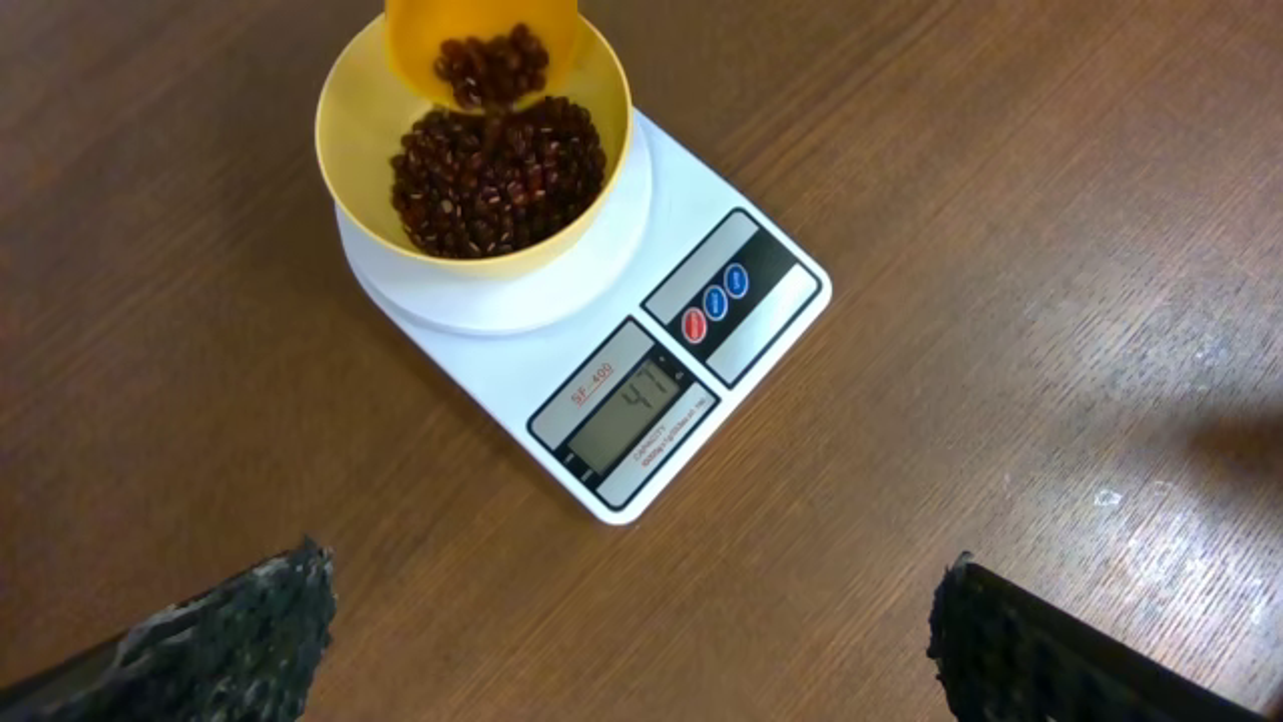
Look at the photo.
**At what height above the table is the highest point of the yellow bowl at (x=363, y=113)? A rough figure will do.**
8 centimeters

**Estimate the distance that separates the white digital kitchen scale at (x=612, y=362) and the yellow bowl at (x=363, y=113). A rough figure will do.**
14 centimeters

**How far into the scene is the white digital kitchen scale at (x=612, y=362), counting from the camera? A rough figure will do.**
29 centimeters

